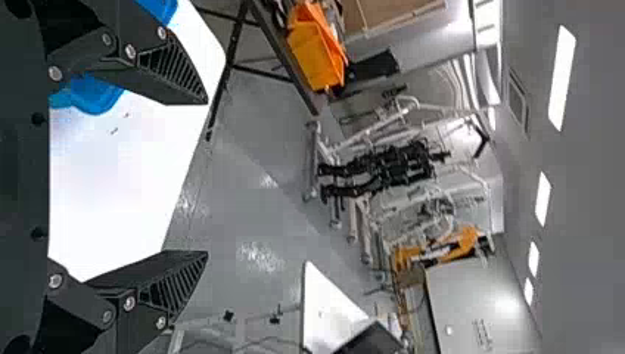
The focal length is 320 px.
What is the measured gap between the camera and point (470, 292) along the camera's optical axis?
7194 millimetres

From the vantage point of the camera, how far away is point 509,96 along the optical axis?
4.83 metres

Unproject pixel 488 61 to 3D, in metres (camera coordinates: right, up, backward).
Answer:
(2.559, 1.707, -4.731)

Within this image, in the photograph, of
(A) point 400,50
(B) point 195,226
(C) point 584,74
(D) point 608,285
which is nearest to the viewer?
(B) point 195,226

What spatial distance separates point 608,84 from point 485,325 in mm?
5781

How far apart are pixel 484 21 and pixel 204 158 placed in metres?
4.09

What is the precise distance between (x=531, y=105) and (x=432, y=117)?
4.256 feet

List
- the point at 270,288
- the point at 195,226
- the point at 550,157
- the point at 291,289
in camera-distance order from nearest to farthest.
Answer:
the point at 195,226 < the point at 270,288 < the point at 291,289 < the point at 550,157

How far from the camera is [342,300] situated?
4.294 ft

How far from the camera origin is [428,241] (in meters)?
4.95

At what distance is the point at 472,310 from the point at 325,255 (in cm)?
549.7

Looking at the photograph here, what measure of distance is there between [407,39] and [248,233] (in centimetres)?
410.1

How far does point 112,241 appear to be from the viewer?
41.6 centimetres

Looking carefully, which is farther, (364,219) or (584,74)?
(364,219)

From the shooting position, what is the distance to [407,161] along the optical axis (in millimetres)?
3161

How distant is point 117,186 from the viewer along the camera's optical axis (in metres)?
0.44

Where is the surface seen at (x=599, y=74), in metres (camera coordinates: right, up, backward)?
(2.515, 0.902, -2.828)

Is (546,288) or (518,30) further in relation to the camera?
(546,288)

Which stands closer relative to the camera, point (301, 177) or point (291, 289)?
point (291, 289)

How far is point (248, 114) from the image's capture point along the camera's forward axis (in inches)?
101.86

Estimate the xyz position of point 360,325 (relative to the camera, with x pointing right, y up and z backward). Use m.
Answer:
(0.187, -0.644, -1.371)

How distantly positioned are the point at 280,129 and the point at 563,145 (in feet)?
11.00

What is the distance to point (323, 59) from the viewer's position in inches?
55.47
